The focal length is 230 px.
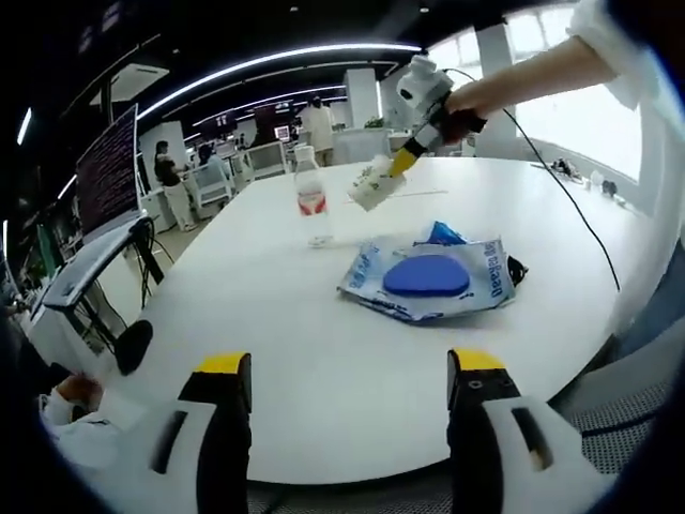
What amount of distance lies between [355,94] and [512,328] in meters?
6.284

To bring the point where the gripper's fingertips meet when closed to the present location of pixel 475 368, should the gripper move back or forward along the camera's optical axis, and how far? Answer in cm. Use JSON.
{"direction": "back", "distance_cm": 4.6}

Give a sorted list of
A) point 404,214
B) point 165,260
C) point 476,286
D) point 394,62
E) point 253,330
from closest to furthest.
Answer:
point 476,286 < point 253,330 < point 404,214 < point 165,260 < point 394,62

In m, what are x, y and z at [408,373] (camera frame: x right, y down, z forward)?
(0.057, 0.114, 0.190)

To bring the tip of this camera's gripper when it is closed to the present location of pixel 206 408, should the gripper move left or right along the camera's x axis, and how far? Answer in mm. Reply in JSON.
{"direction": "left", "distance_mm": 49}

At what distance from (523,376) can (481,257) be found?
0.514 ft

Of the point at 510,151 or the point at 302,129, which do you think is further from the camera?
the point at 302,129

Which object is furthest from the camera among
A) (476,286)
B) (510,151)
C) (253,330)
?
(510,151)

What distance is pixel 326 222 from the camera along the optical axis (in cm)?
39.3

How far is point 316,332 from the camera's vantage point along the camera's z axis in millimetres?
247

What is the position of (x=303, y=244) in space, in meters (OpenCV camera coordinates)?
(-0.088, -0.019, 0.428)

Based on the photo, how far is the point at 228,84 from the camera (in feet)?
11.984

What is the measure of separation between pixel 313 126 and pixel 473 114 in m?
2.669

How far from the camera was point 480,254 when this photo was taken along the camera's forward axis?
0.256 m

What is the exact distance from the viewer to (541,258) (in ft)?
0.976

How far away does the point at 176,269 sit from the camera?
41.1 cm

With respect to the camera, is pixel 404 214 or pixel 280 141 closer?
pixel 404 214

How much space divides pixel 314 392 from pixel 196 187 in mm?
2994

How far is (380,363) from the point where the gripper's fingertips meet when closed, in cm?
10.4

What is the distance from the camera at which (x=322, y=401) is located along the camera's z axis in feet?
0.573

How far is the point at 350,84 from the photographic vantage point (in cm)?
465.2

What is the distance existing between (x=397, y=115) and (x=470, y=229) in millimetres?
6126

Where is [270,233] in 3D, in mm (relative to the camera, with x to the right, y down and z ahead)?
(-180, -47, 491)

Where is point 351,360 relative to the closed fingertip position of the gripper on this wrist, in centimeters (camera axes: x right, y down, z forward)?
(0.5, 5.7, 8.7)

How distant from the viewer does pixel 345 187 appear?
0.726 metres

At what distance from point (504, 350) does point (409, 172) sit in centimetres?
78.0

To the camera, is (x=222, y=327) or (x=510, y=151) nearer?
(x=222, y=327)
